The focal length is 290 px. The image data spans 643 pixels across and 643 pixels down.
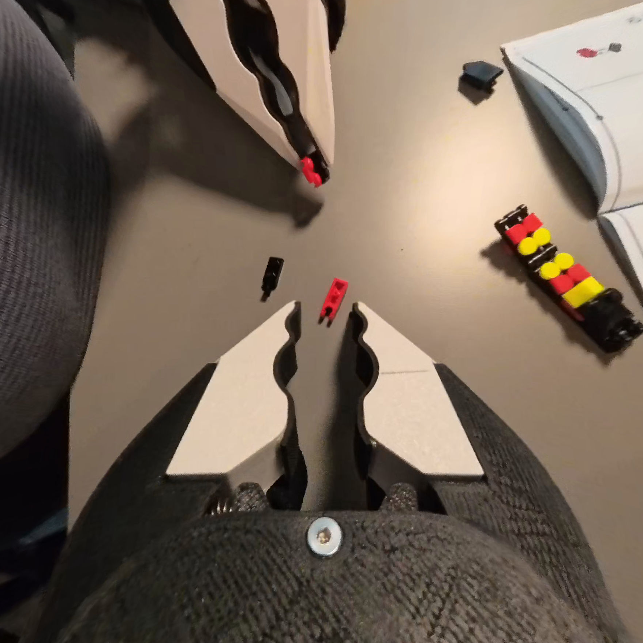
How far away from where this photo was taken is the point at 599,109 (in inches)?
5.84

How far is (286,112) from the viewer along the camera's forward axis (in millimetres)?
194

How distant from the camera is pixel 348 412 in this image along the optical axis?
0.141m

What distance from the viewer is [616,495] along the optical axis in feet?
0.377

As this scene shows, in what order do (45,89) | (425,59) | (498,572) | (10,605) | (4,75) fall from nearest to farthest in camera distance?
(498,572) < (4,75) < (45,89) < (425,59) < (10,605)

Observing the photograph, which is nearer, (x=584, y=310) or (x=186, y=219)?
(x=584, y=310)

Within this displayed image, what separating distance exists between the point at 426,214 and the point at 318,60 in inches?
3.53

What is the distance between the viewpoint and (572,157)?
16.4 centimetres

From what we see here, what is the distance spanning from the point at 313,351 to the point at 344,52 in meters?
0.215

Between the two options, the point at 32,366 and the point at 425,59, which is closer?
the point at 32,366

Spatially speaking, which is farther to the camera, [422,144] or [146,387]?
[422,144]

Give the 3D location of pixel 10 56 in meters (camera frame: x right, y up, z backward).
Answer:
(-0.157, 0.134, -0.159)

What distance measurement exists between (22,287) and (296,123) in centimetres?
16.0

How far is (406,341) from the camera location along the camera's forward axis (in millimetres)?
105

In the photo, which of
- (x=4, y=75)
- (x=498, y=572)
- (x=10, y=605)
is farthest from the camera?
(x=10, y=605)

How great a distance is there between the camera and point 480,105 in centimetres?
18.4

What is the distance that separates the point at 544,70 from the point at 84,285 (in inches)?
11.58

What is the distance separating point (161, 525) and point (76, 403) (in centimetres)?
15.2

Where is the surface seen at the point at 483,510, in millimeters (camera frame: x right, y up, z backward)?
(32, -37, -55)

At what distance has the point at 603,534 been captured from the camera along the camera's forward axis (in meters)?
0.112

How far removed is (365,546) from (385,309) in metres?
0.118

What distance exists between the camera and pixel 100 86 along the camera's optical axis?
0.800ft

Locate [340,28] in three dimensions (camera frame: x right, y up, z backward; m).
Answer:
(0.011, 0.162, -0.170)
